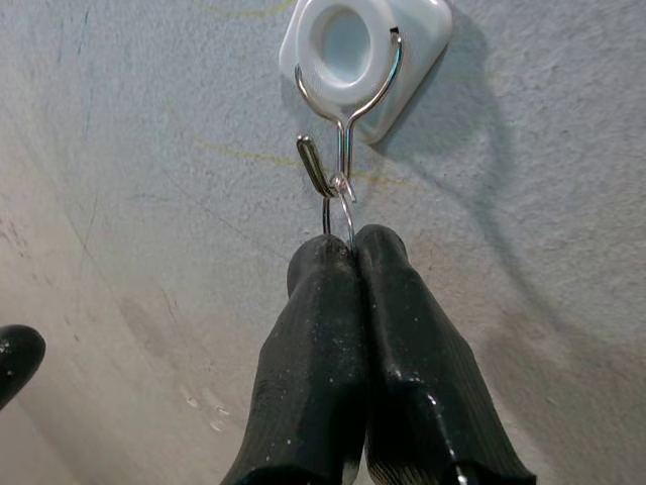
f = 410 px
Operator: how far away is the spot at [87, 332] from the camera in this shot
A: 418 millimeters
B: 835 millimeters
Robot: A
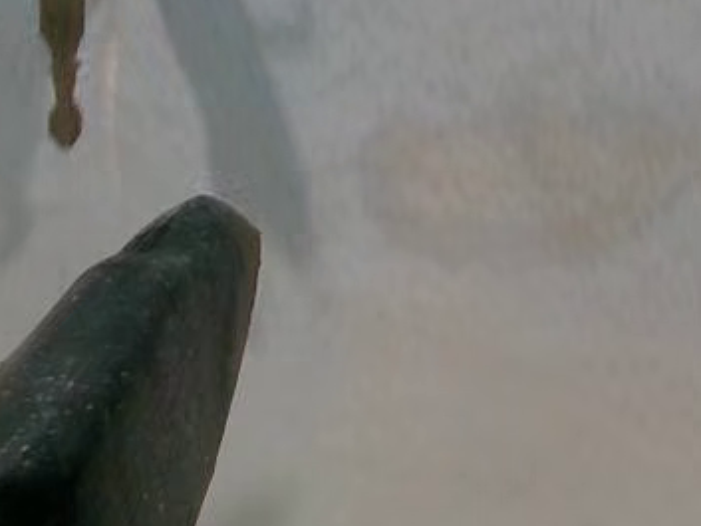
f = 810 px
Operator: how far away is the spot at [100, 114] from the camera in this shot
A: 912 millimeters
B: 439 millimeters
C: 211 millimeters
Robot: C
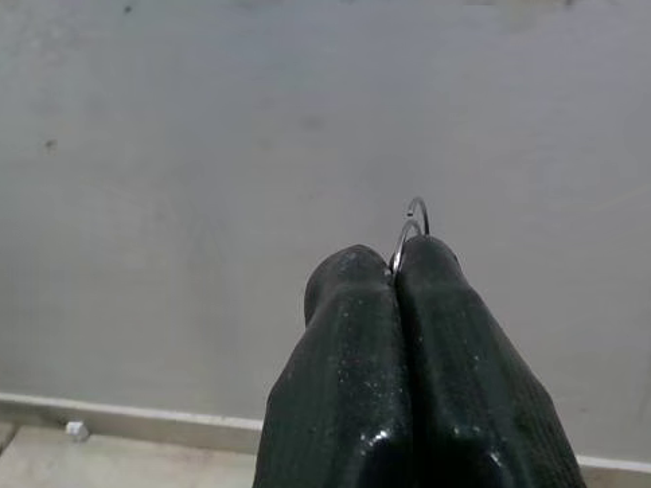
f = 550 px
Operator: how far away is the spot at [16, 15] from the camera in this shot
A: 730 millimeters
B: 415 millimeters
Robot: A
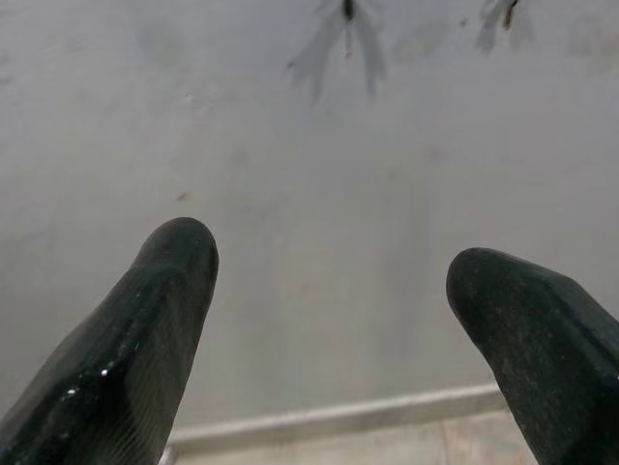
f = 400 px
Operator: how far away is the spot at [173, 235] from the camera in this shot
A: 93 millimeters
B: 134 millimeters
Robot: A
